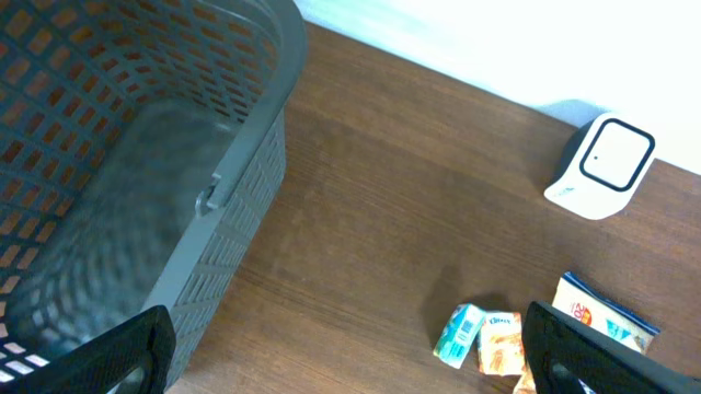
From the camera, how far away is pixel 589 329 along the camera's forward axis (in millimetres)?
75

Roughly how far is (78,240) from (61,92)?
196 mm

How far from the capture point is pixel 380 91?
22.59 inches

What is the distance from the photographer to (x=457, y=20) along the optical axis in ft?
1.60

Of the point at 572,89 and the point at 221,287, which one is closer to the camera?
the point at 221,287

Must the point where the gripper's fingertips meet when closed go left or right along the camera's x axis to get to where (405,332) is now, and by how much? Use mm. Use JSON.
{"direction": "right", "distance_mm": 73}

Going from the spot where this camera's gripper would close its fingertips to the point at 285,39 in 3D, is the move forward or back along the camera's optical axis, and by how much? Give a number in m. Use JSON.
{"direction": "forward", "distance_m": 0.156}

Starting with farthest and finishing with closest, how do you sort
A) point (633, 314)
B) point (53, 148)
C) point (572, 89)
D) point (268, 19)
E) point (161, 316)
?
point (572, 89), point (633, 314), point (53, 148), point (268, 19), point (161, 316)

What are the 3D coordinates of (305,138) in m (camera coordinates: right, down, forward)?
(-0.073, -0.092, 0.547)

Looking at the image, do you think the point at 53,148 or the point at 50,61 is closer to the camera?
the point at 50,61

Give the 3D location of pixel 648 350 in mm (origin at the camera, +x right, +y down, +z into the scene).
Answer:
(408, 210, 484)

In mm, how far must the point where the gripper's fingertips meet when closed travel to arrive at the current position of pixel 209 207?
163

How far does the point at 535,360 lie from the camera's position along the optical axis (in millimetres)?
88

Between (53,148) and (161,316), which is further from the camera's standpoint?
(53,148)

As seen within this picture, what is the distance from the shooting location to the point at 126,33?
0.39m

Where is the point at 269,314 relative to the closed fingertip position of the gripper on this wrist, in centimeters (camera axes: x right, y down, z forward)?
(-11.0, 12.3, 38.3)

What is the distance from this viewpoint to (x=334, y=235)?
1.671 ft

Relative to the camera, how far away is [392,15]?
0.53m

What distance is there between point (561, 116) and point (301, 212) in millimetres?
443

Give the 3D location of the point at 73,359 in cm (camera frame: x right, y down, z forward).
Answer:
(-5.3, 3.1, 6.7)

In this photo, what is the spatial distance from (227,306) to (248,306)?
0.091 feet

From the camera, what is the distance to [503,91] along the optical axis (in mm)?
573

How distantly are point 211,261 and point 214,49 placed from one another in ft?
0.70

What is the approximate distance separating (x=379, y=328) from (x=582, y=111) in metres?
0.45

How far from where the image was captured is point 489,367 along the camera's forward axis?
0.45 metres

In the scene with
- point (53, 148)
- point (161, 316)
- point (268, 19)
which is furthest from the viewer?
point (53, 148)

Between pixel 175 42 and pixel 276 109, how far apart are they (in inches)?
8.76
